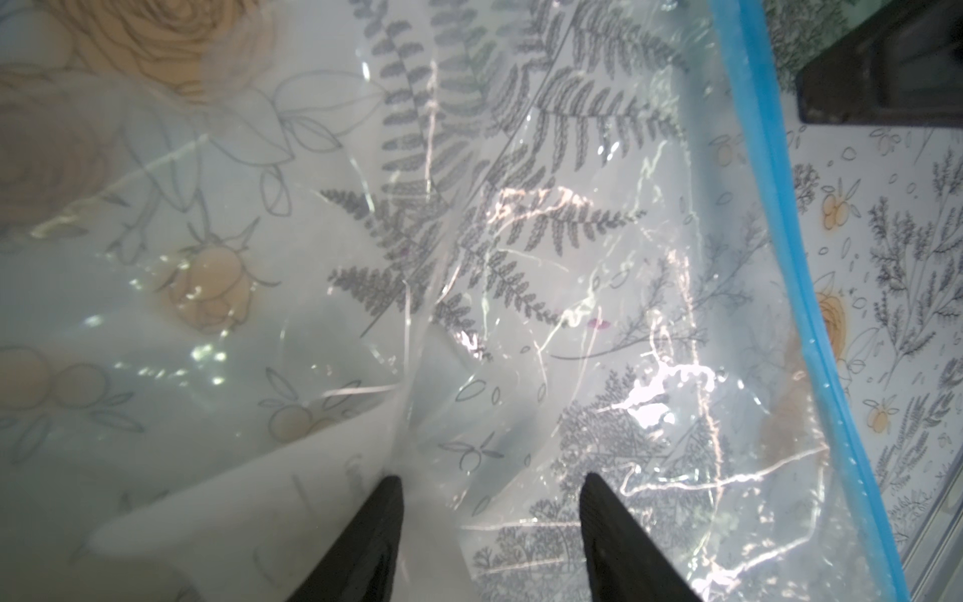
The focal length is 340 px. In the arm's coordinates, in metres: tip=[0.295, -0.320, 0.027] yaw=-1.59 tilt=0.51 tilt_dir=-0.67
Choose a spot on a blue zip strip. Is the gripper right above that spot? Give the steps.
Blue zip strip: pixel (864, 487)
Going straight down, the gripper lands at: (477, 472)
Offset right in the picture ≈ 0.201 m
Offset up in the picture ≈ -0.044 m
Picture right, in the arm's axes = (cos(yaw), sin(yaw)) = (cos(-1.59), sin(-1.59)) = (-0.019, -1.000)
Picture up, in the arm's axes = (-sin(yaw), cos(yaw)) = (1.000, -0.019)
Move = offset right × picture right + offset up × picture up = 0.201 × (-0.019, -1.000) + (-0.044) × (1.000, -0.019) = (-0.048, -0.200) m
Target = tip + move = (0.295, -0.320) + (-0.048, -0.200) = (0.247, -0.520) m
Length of the move = √((-0.048)² + (-0.200)²) = 0.206 m
Lined up (within 0.02 m)? 0.206 ≥ 0.02, so no
